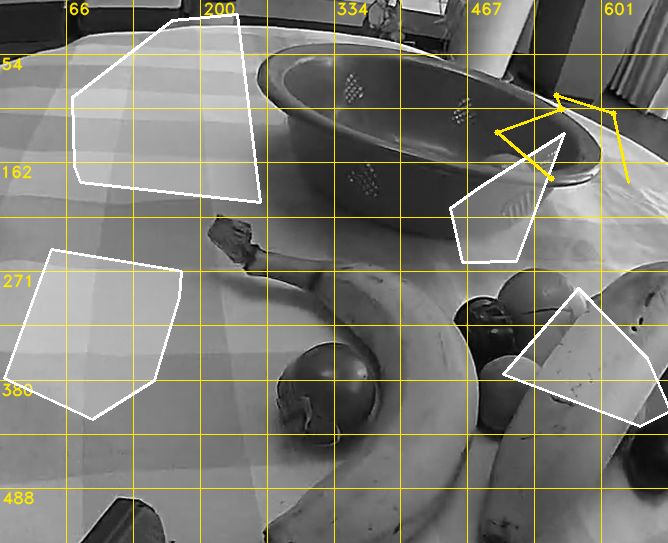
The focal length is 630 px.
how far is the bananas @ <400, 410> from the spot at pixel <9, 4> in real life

About 216.7 centimeters

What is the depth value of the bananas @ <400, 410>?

About 19.2 centimeters

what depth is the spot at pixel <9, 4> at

About 178.1 centimeters

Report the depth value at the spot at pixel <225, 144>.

About 38.3 centimeters

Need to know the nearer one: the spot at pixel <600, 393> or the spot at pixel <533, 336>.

The spot at pixel <600, 393>

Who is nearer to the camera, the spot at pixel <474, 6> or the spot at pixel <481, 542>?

The spot at pixel <481, 542>

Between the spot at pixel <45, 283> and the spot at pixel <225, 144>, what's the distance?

About 16.8 centimeters

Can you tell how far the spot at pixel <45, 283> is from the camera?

About 24.7 centimeters

